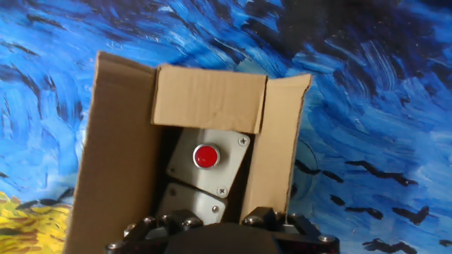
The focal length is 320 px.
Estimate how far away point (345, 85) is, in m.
0.427
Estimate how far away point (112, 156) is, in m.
0.276
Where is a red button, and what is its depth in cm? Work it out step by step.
Location: (205, 156)
Endpoints: (193, 156), (219, 156)
Size in the image = 219 − 193 = 26 px
Actual size ≈ 2.8 cm
Depth = focal length × actual size ÷ size in the image = 320 × 2.8 ÷ 26 = 34.5 cm
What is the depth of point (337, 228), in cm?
41.6
